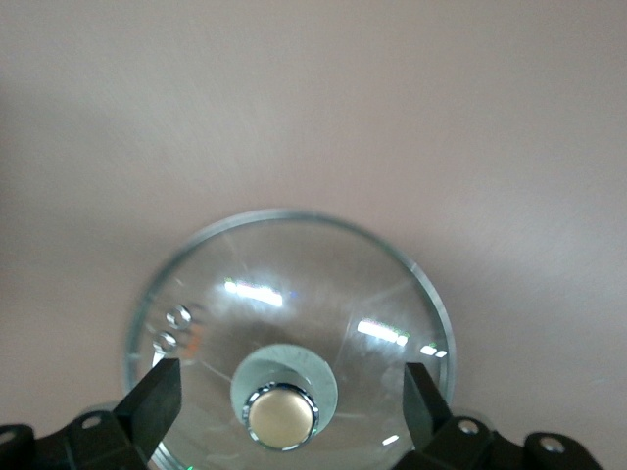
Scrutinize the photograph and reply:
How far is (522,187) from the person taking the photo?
0.898 ft

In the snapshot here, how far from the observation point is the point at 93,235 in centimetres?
26.9

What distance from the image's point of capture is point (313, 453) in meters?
0.29

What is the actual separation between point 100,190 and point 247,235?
108 mm

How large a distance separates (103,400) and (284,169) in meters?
0.22

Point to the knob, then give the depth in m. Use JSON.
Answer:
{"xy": [281, 416], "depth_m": 0.222}

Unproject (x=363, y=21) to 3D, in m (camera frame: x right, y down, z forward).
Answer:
(0.032, -0.150, 0.259)

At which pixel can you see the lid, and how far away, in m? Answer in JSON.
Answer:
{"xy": [294, 284], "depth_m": 0.275}

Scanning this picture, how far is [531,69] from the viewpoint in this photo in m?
0.27

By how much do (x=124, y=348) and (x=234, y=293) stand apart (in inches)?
3.60

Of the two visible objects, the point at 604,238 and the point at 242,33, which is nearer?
the point at 242,33

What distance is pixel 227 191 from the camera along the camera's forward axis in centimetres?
26.8

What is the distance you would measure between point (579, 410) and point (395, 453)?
0.15 m

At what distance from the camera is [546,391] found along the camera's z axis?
0.29m

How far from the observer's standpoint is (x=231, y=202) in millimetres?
269

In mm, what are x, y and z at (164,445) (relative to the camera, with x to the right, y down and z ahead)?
(-115, 156, 284)

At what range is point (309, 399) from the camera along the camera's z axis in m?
0.23
